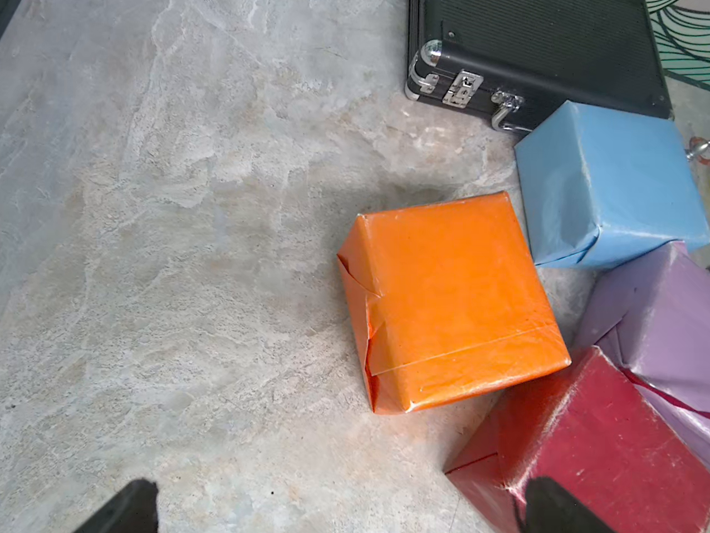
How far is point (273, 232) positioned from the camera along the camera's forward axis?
0.33m

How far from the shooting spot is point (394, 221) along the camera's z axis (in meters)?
0.27

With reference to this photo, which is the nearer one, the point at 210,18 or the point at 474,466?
the point at 474,466

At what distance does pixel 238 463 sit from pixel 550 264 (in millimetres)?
335

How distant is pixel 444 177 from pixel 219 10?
291 mm

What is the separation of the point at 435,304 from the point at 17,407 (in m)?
0.29

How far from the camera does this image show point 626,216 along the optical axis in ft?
1.11

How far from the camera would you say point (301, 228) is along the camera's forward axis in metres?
0.34

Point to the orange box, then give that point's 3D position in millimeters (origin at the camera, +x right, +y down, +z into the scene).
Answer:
(448,303), at (65, 24, 264)

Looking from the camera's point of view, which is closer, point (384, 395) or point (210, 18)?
point (384, 395)

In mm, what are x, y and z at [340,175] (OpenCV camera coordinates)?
(-15, -83, 371)

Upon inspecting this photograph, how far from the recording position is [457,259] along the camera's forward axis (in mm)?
278

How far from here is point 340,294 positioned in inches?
12.97

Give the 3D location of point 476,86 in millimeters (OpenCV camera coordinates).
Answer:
(122, -171, 392)

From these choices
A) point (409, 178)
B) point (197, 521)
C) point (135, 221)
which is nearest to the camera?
point (197, 521)

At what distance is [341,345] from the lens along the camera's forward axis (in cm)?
31.6

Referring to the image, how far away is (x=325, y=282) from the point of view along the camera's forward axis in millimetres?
329

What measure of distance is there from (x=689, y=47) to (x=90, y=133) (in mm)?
780
